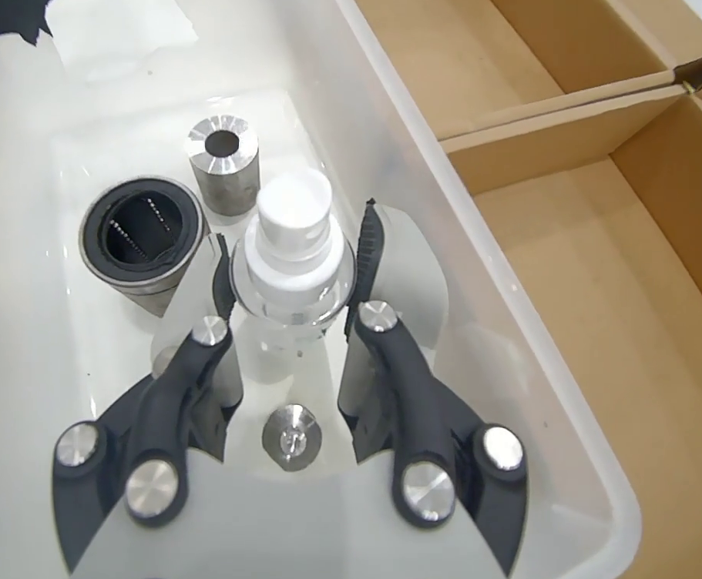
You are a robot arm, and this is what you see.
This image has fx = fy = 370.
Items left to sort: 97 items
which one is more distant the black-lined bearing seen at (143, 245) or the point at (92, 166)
The point at (92, 166), by depth.
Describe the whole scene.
A gripper with two dark fingers reaches into a translucent white plastic bin and is positioned around a clear bottle with a white top. Beside the bottle are a metal cylinder with a hole through its top and a wider metal cylinder with a black lining. Open cardboard boxes sit to the right of the bin.
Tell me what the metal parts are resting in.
They are resting in a translucent white plastic bin.
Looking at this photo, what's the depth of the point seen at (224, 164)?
174 mm.
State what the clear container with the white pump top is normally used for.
It is normally used to hold a liquid and dispense it through its top.
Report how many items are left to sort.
97 items
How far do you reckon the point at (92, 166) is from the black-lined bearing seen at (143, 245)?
My estimate is 88 mm.
